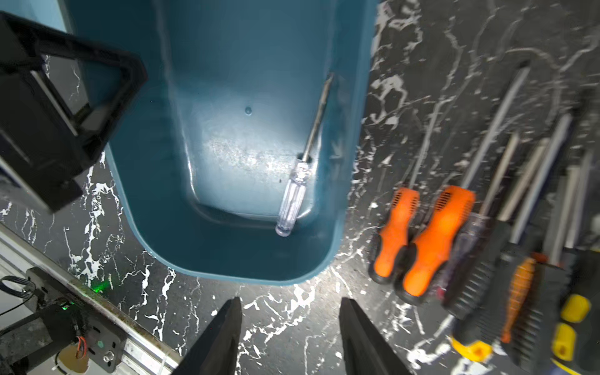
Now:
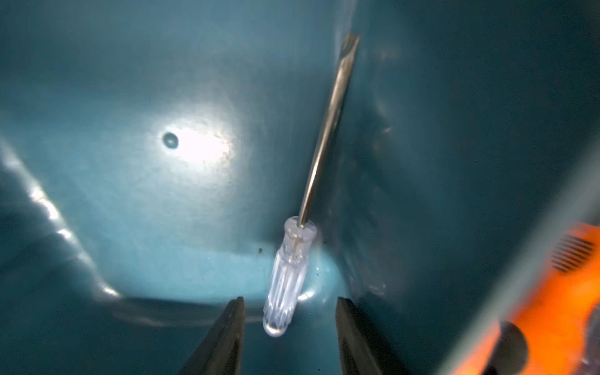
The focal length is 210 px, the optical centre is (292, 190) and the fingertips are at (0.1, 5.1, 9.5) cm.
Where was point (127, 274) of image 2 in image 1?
[207, 187]
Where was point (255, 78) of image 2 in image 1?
[290, 86]
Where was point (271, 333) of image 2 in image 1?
[280, 233]
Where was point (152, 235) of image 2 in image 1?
[228, 163]
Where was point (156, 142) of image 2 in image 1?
[241, 110]
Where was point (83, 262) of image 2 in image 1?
[190, 172]
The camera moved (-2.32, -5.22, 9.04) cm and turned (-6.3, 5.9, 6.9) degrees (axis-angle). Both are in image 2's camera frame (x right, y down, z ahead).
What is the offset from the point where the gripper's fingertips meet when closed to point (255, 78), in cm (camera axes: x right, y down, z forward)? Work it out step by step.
In image 1: (290, 86)
Lens distortion: small, but non-square pixels can throw off triangulation
Depth ~ 7.8 cm
Right of the camera ~ -1.4 cm
Down from the camera ~ -3.9 cm
Offset = (right, down, depth) - fingertips = (-1.4, -3.9, 7.8) - (0.1, 5.1, 9.5) = (-1.5, -9.0, -1.7) cm
Between the fingers? no
